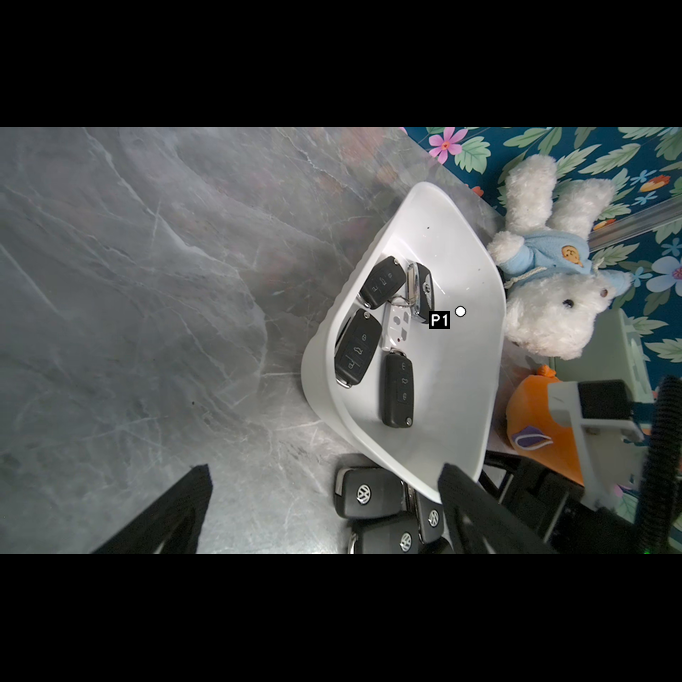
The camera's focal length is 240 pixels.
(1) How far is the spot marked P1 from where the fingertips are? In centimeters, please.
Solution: 26.5cm
